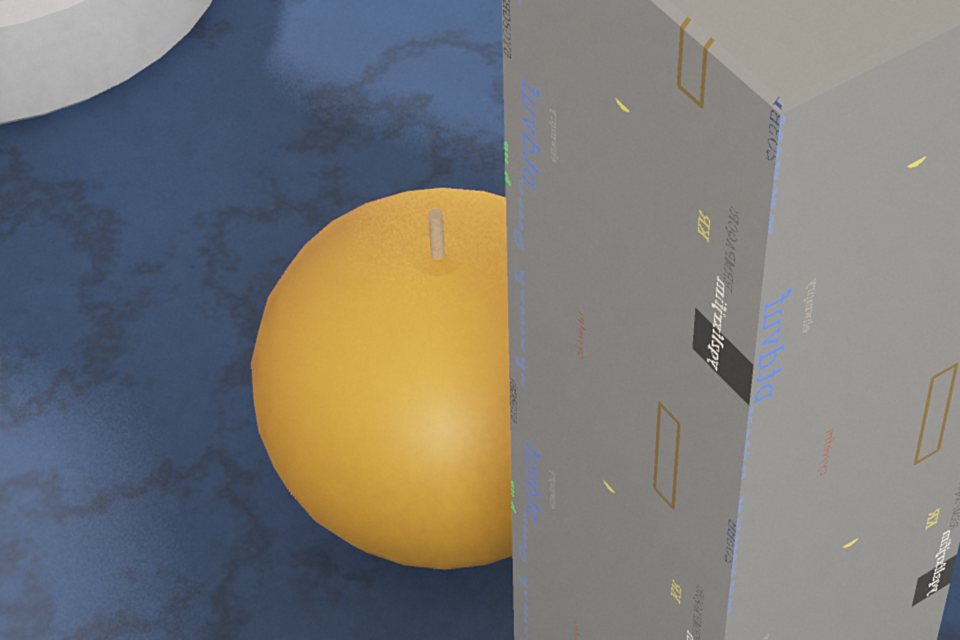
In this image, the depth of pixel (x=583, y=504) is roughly 27.5cm.
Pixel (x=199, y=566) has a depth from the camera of 42.0cm.
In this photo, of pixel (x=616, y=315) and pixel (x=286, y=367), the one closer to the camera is pixel (x=616, y=315).
